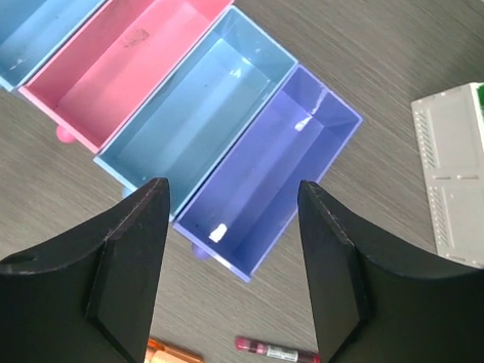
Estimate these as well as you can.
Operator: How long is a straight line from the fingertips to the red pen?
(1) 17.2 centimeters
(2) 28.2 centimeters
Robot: 2
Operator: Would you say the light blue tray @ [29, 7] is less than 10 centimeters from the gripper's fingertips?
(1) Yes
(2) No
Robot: 2
